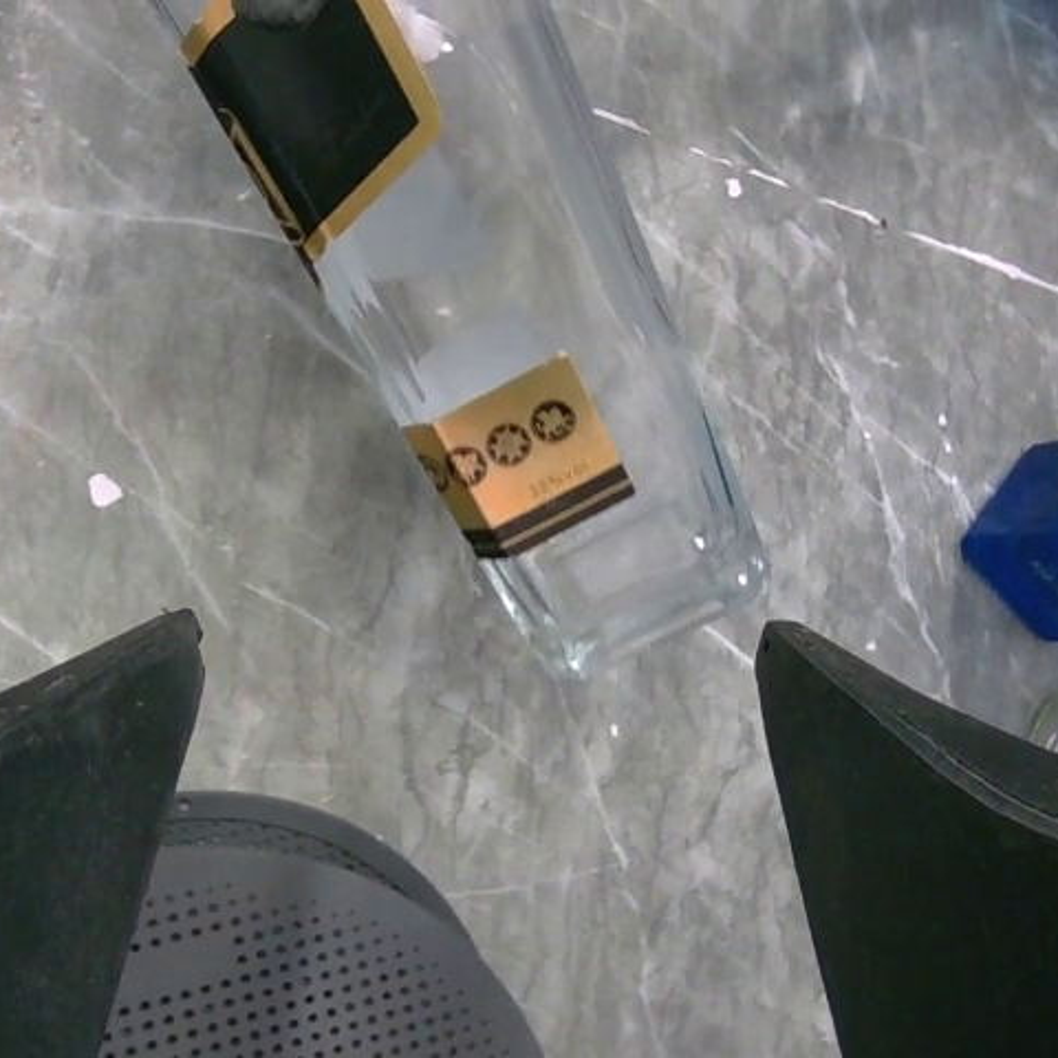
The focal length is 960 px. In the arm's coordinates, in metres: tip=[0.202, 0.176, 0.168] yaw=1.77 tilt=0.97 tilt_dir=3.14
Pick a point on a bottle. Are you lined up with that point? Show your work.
Bottle: pixel (404, 111)
Going straight down, the gripper lands at: (351, 616)
Offset right in the image ≈ -0.007 m (measured parallel to the ground, though from here the point appears right of the landing spot)
Offset up in the image ≈ 0.096 m
Image right, in the arm's axes = (cos(yaw), sin(yaw)) = (cos(1.77), sin(1.77)) = (-0.198, 0.980)
Image up, in the arm's axes = (-sin(yaw), cos(yaw)) = (-0.980, -0.198)
Move = offset right × image right + offset up × image up = -0.007 × (-0.198, 0.980) + 0.096 × (-0.980, -0.198) = (-0.093, -0.026) m
Goal = tip + move = (0.202, 0.176) + (-0.093, -0.026) = (0.109, 0.150) m
Distance to move = √((-0.093)² + (-0.026)²) = 0.097 m
Lined up (within 0.02 m)? 0.097 ≥ 0.02, so no
